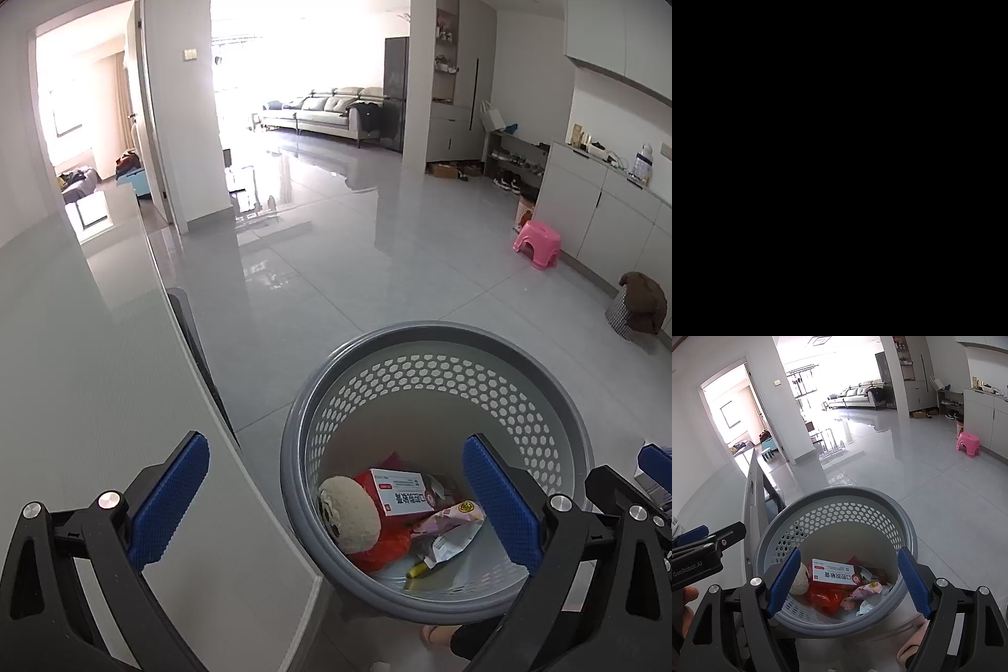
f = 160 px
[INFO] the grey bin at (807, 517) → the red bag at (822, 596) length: 6.7 inches.
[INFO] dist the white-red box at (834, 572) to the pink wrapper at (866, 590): 3.3 inches.
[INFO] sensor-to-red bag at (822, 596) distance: 11.2 inches.
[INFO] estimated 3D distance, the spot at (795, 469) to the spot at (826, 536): 79.0 inches.
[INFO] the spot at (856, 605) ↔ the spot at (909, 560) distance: 13.0 inches.
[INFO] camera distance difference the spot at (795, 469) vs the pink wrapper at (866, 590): 74.4 inches.
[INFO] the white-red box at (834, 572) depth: 12.4 inches.
